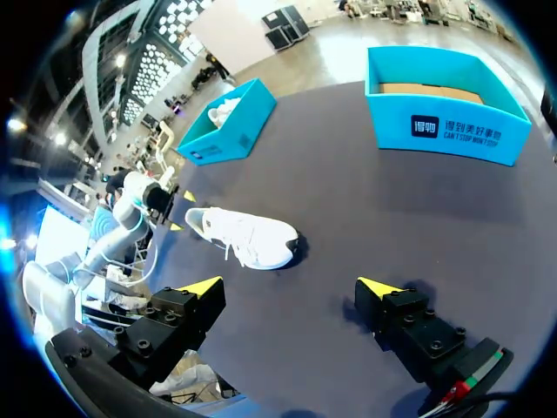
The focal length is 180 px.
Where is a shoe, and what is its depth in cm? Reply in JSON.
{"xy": [264, 243], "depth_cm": 31.8}
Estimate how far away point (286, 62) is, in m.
3.108
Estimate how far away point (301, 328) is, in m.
0.290
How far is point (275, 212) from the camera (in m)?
0.425
